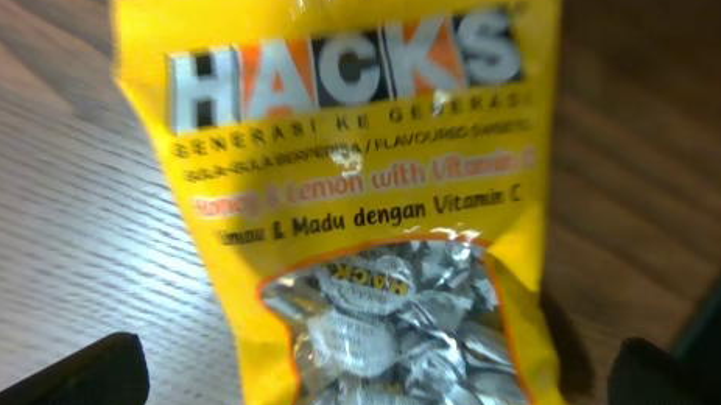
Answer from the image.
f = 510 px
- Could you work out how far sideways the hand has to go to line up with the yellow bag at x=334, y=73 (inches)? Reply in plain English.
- Roughly 0.3 in left.
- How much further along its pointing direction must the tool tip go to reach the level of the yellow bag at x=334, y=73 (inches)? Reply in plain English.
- Approximately 1.7 in.
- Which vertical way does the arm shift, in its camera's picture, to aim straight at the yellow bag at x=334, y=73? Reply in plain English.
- Nudge it up.
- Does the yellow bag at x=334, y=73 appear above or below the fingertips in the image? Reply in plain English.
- In the image, the yellow bag at x=334, y=73 is above the fingertips.
